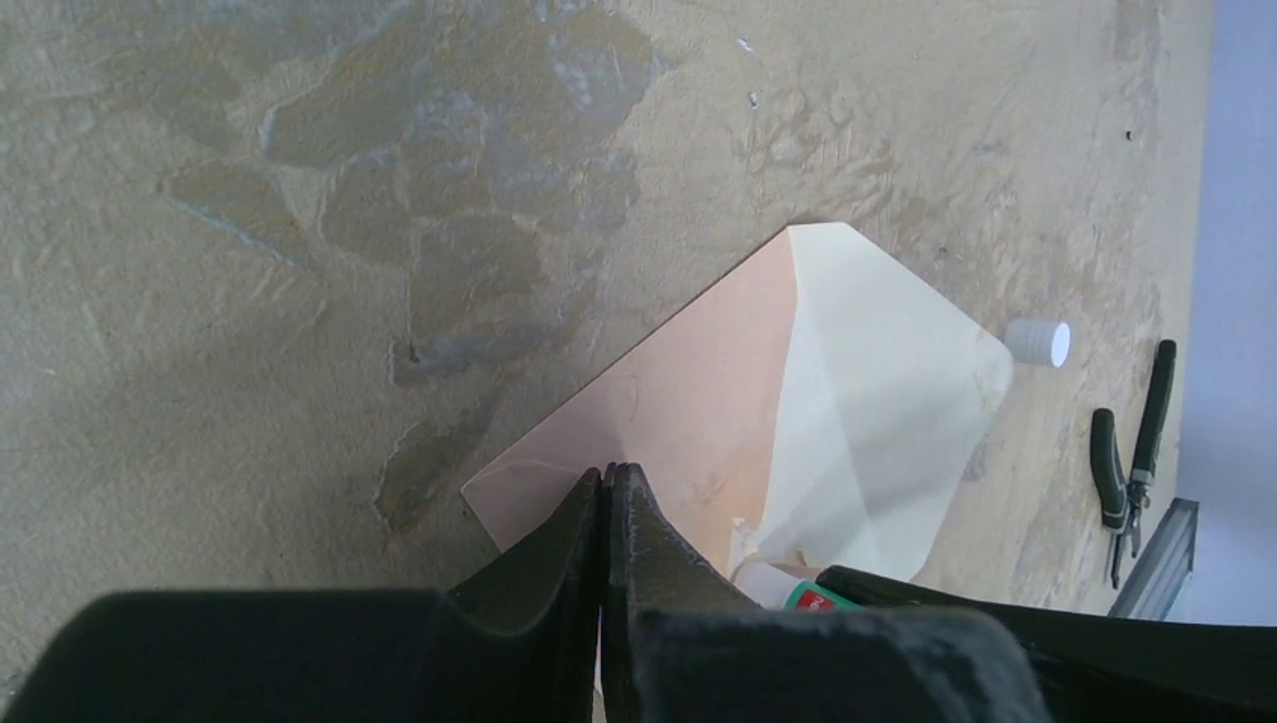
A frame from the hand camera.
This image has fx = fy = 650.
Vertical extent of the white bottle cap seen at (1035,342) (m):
0.02
